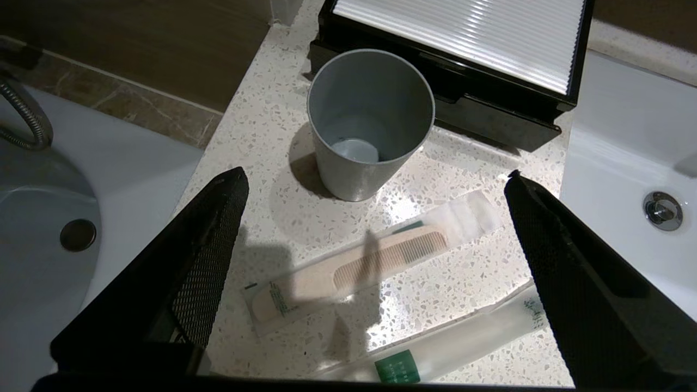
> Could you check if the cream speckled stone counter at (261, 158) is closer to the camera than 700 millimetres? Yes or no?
yes
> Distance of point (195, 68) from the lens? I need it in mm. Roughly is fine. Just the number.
491
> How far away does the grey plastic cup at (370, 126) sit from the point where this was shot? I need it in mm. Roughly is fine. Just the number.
297
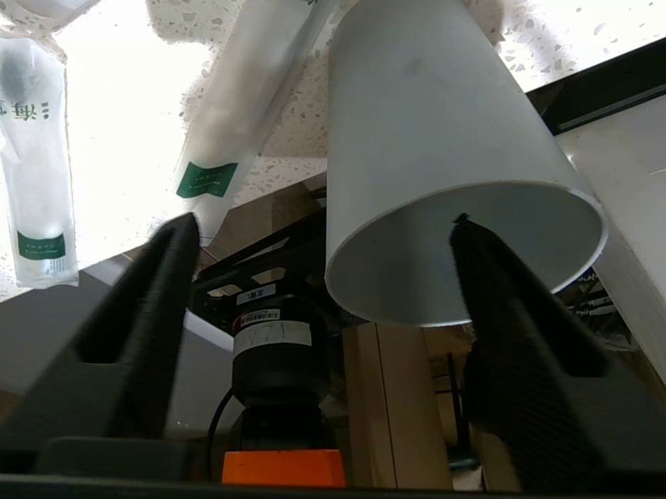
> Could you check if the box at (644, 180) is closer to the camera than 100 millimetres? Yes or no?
no
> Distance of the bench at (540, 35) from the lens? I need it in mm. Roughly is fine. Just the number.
199
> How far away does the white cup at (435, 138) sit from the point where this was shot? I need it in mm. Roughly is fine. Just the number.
116
